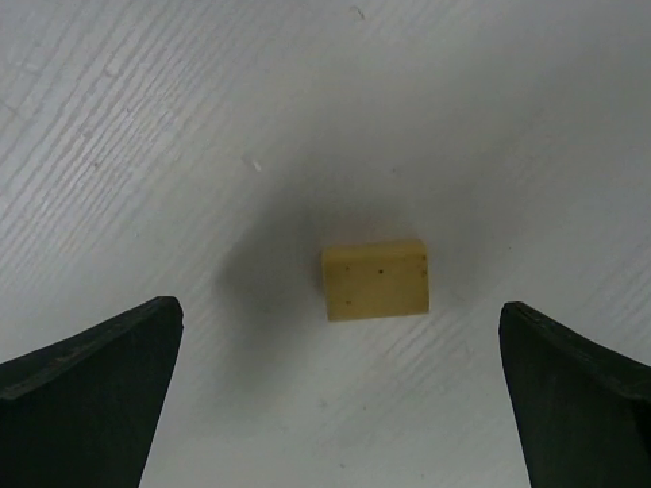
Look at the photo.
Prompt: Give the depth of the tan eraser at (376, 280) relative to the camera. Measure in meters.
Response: Approximately 0.159 meters.

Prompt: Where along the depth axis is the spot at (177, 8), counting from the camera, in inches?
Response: Approximately 5.9 inches.

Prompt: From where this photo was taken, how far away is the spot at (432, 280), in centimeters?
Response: Approximately 17.0 centimeters.

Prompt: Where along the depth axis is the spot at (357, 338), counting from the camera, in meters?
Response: Approximately 0.176 meters.

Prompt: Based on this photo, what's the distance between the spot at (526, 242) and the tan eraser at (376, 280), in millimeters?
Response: Approximately 52 millimeters.

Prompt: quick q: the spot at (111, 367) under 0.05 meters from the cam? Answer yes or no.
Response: No.

